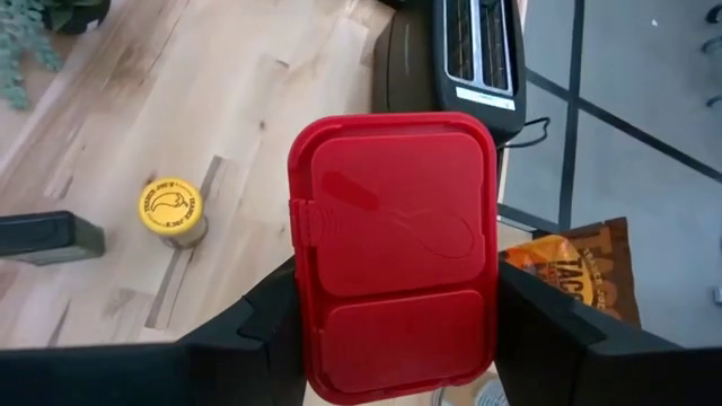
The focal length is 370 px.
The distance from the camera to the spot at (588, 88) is 191cm.
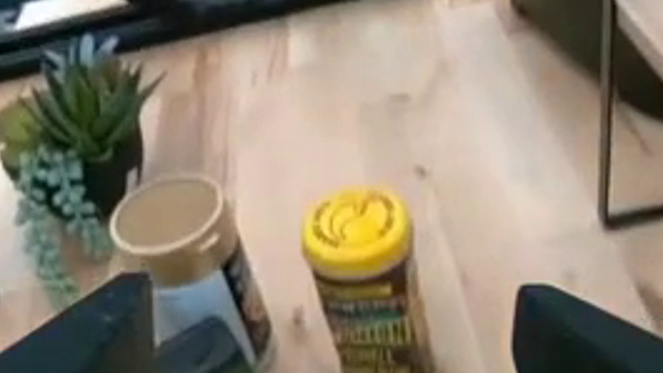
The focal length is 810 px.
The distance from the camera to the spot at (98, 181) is 54cm.
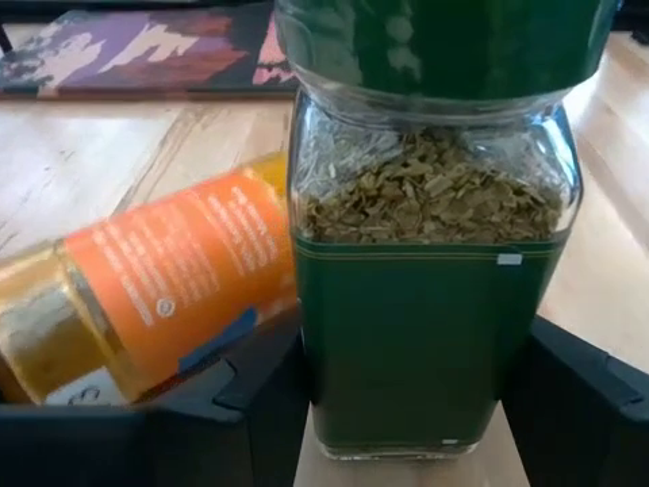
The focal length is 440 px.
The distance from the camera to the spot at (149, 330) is 11cm.
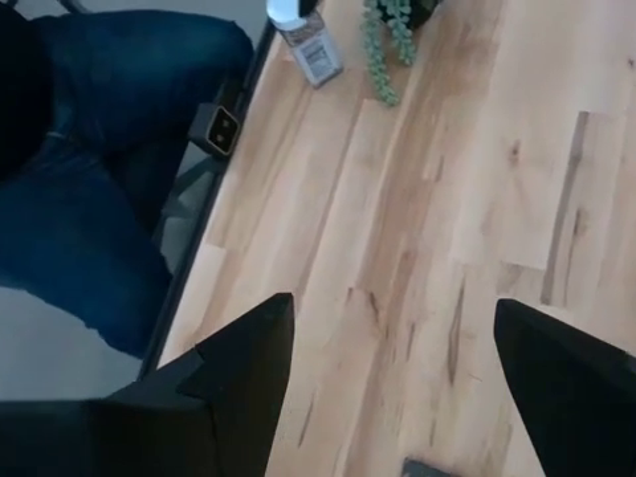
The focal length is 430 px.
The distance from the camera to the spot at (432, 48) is 47cm.
